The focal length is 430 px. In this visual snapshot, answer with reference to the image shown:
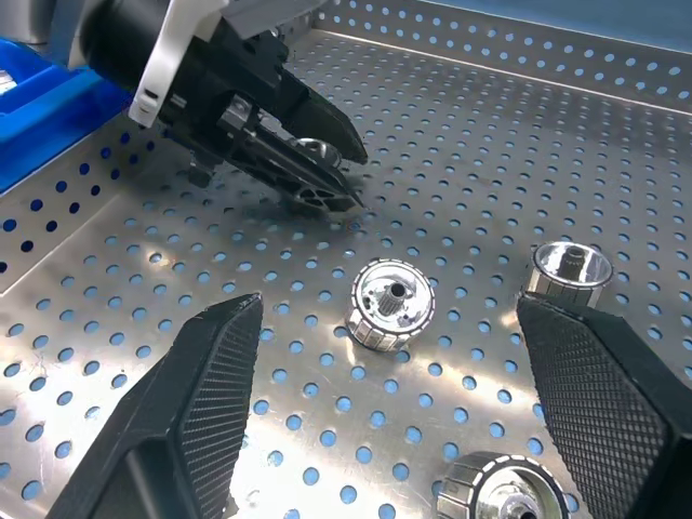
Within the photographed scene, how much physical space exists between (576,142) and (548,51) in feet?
0.33

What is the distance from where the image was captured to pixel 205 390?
0.223 ft

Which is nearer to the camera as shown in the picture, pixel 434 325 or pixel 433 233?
pixel 434 325

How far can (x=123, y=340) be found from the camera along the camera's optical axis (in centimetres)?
20.3

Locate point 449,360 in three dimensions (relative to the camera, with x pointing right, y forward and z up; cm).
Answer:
(5.2, 20.5, -4.8)

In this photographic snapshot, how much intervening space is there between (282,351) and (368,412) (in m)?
0.05

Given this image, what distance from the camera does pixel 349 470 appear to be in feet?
0.57

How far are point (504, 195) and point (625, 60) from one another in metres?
0.19

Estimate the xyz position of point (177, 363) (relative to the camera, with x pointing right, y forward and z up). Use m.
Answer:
(-0.027, 0.070, -0.017)

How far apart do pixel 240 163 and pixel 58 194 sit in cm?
9.9

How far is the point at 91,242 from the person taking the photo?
0.24m

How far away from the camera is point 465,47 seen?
1.287ft

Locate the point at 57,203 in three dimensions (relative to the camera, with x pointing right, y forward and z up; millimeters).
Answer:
(-152, 228, 30)

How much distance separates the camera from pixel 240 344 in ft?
0.29

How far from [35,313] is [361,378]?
0.534 ft

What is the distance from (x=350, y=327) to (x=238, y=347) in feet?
0.40

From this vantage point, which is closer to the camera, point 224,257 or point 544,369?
point 544,369

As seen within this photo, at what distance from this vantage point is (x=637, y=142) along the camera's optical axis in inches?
13.02

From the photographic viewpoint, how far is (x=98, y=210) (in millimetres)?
254

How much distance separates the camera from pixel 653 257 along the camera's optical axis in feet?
0.83

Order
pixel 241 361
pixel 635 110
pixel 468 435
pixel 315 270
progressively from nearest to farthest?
pixel 241 361 → pixel 468 435 → pixel 315 270 → pixel 635 110

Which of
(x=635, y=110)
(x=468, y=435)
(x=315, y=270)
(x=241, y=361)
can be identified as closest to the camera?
(x=241, y=361)
